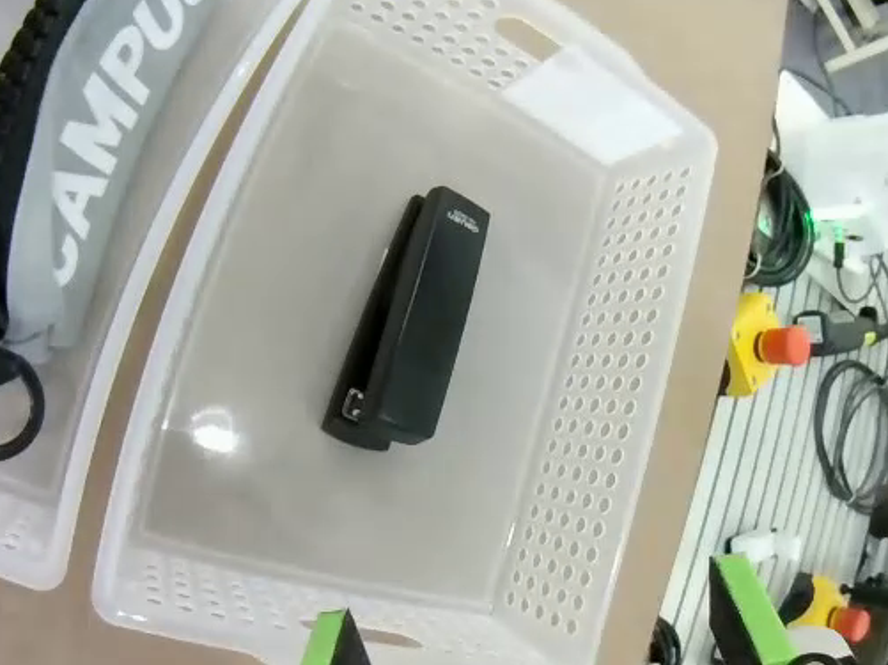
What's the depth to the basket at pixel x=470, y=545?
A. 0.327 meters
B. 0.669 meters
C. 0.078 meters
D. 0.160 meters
A.
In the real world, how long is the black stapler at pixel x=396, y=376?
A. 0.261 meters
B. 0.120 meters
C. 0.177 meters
B.
